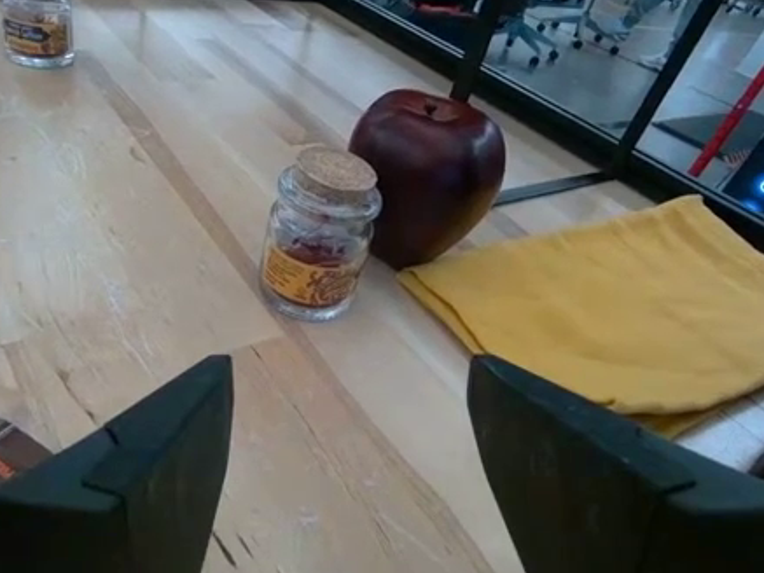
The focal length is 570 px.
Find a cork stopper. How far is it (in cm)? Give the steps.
Location: (336, 170)
Edge pixels: (303, 174), (375, 174)
Span in the image = 375 − 303 = 72 px
Physical span ≈ 2.8 cm
Distance from the camera = focal length × physical span ÷ span in the image = 570 × 2.8 ÷ 72 = 22.2 cm
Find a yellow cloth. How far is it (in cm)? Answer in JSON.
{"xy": [638, 306], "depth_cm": 27.4}
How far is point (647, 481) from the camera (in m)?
0.060
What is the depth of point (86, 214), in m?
0.253
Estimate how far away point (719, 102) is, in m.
3.561
